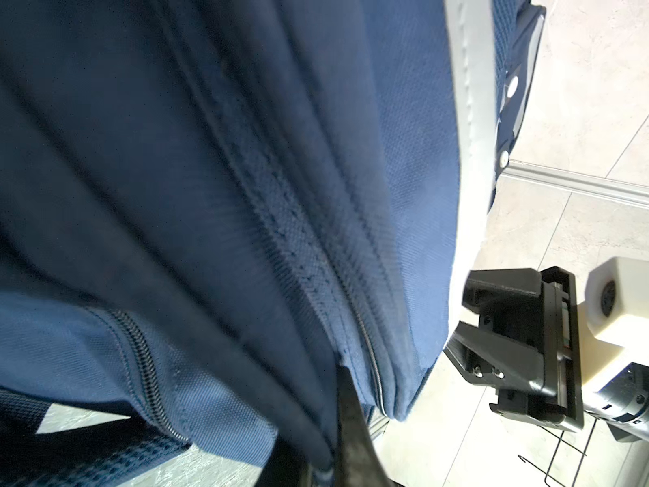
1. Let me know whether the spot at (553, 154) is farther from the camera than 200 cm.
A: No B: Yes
A: No
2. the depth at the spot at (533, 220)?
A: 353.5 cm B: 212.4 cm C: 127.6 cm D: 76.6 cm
D: 76.6 cm
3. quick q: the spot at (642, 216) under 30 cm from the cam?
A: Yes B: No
B: No
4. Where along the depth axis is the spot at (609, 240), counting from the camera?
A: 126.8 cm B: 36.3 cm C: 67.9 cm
C: 67.9 cm
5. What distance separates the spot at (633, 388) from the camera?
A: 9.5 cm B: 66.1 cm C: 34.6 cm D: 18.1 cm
D: 18.1 cm
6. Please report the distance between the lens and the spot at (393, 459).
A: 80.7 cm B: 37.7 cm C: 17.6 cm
A: 80.7 cm
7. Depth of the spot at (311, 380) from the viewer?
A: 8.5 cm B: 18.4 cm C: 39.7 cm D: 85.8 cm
A: 8.5 cm
